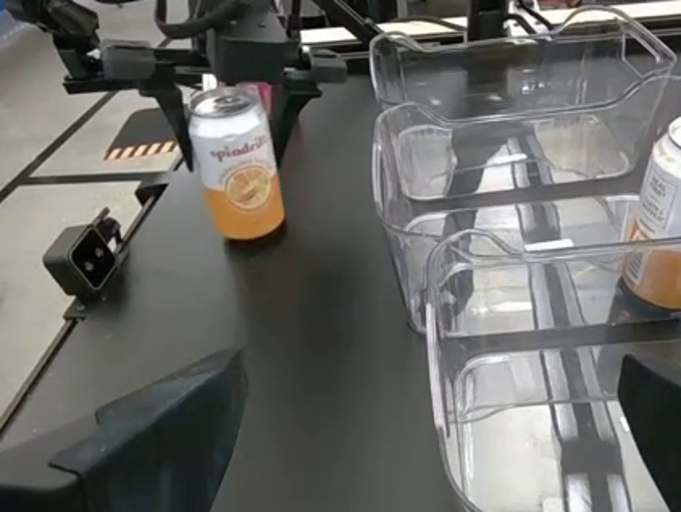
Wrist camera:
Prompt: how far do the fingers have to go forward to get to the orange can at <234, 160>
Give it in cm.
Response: Approximately 33.4 centimetres.

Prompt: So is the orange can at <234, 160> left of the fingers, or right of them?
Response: Left.

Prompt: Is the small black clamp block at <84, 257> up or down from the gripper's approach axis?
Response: Down.

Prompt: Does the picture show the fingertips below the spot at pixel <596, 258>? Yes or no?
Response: Yes.

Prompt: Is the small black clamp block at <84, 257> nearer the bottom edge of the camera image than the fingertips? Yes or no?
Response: No.

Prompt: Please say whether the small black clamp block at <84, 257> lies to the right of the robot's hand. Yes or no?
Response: No.

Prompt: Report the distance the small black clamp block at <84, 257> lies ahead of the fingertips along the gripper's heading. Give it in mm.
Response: Approximately 320 millimetres.

